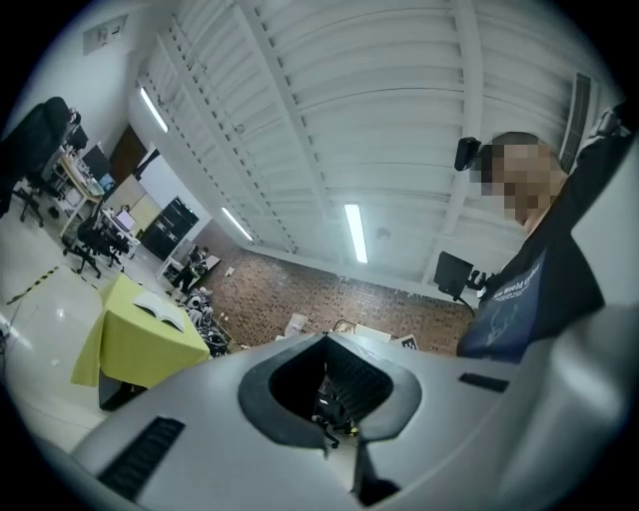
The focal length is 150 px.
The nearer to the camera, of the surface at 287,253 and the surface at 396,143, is the surface at 396,143.
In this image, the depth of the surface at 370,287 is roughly 9 feet.
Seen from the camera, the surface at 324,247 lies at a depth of 11 feet.
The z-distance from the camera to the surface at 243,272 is 14 feet.
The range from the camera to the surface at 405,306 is 8 feet.
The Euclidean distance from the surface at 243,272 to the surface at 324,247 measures 9 feet.
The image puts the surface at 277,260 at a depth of 13 feet.
